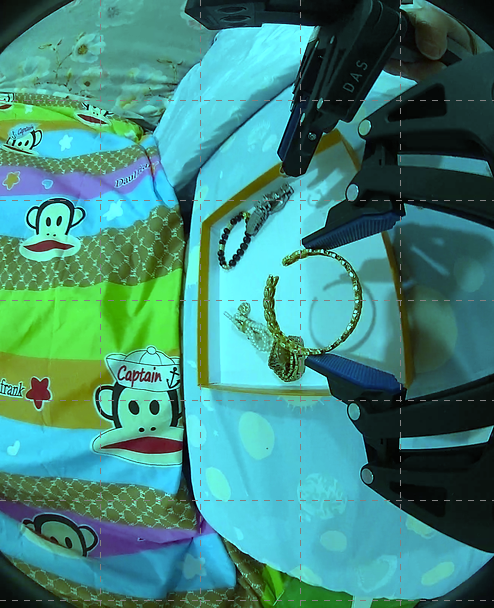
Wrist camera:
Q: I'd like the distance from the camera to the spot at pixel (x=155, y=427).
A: approx. 32.3 centimetres
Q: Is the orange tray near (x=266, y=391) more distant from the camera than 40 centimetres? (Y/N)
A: N
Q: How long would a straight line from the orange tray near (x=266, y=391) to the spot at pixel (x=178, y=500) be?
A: approx. 32.8 centimetres
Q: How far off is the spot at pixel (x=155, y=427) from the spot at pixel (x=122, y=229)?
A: approx. 40.9 centimetres
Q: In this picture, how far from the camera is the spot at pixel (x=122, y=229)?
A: approx. 44.9 centimetres
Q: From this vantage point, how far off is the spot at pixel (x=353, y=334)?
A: approx. 15.5 centimetres
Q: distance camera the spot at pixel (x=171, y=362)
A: approx. 37.4 centimetres
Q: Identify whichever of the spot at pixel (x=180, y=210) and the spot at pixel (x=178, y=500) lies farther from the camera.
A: the spot at pixel (x=180, y=210)
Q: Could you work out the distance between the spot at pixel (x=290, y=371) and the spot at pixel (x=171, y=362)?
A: approx. 25.9 centimetres
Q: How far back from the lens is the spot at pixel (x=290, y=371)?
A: approx. 17.7 centimetres
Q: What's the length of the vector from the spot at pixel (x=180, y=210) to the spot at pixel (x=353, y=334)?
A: approx. 41.9 centimetres
